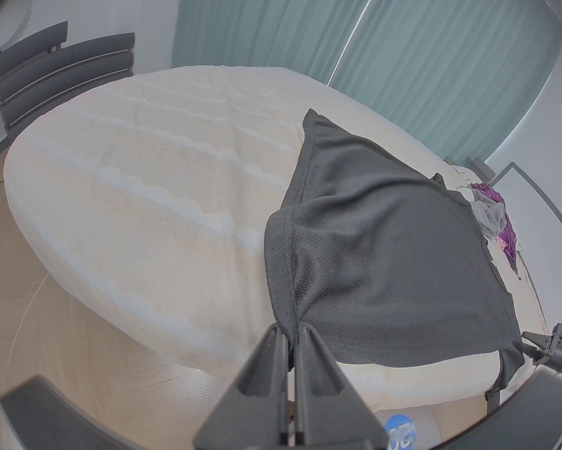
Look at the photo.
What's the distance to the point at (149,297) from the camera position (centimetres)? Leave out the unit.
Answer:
9.3
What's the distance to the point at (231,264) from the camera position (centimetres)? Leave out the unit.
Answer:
11.7
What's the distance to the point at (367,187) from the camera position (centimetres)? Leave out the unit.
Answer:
21.4
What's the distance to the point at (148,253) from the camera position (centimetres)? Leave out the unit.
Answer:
10.4
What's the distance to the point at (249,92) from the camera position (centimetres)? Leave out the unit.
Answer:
35.3
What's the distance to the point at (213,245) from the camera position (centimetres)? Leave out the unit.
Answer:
12.1
